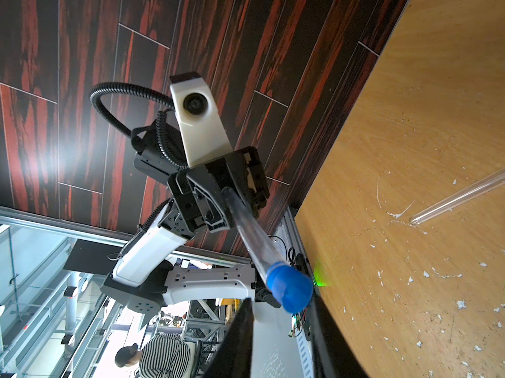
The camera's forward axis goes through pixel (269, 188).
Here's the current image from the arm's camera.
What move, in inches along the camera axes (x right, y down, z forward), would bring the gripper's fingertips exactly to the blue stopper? 0.2, -0.4, 0.0
